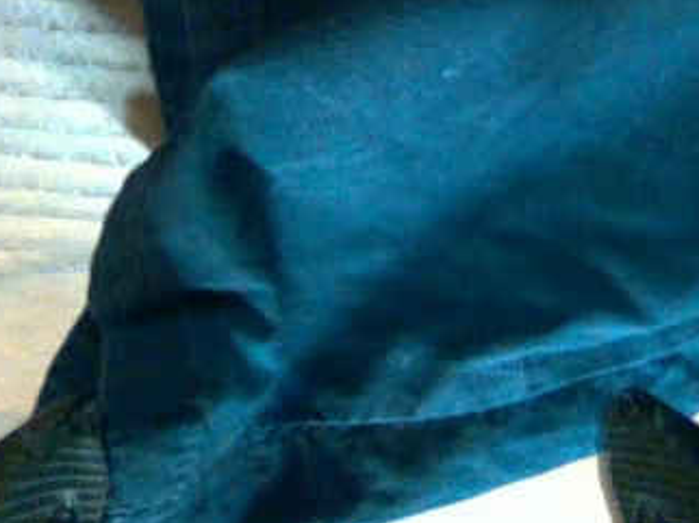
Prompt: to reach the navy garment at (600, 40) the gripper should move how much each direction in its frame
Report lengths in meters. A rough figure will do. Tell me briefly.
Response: Looks like 0.04 m right, 0.04 m up and 0.04 m forward.

